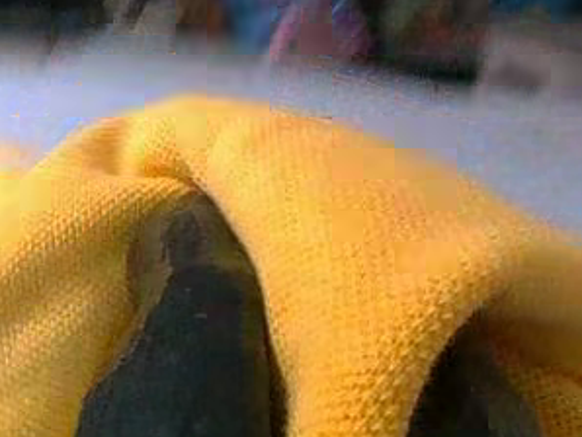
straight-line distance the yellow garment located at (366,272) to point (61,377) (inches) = 1.8
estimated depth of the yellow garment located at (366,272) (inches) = 2.5
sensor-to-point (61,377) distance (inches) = 3.7
